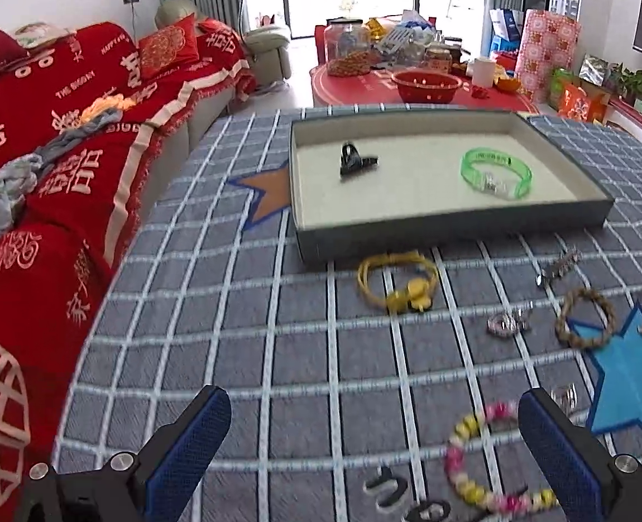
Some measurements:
Q1. Okay, the shallow grey tray at (308, 243) versus the spot at pixel (210, 104): which one's closer to the camera?
A1. shallow grey tray at (308, 243)

Q2. Say how far the shallow grey tray at (308, 243) is from the low round table at (355, 91). Use inches. Just the number.
A2. 33.3

Q3. Depth to the low round table at (355, 91), please. Use inches. Just the number.
A3. 36.4

Q4. What's the depth of the silver hair clip at (559, 267) in this frame? Use inches. Just the number.
A4. 8.6

